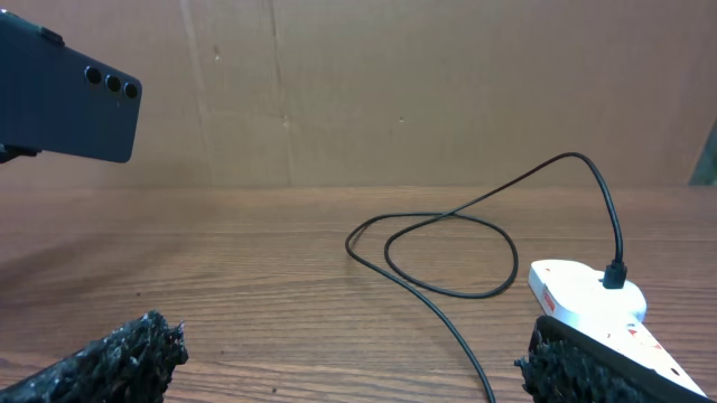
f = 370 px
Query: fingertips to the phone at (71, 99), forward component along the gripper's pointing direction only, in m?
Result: ~0.196 metres
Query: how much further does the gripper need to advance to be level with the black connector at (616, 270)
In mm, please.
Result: ~174 millimetres
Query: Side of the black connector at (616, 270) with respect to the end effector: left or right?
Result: right
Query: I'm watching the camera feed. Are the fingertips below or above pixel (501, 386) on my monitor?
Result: above
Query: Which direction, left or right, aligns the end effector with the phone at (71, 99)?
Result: left
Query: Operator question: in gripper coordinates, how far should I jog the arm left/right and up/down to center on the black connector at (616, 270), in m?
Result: right 0.213 metres, down 0.103 metres
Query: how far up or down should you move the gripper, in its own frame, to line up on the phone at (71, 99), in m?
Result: up 0.030 metres
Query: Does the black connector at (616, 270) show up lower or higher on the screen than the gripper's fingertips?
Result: higher
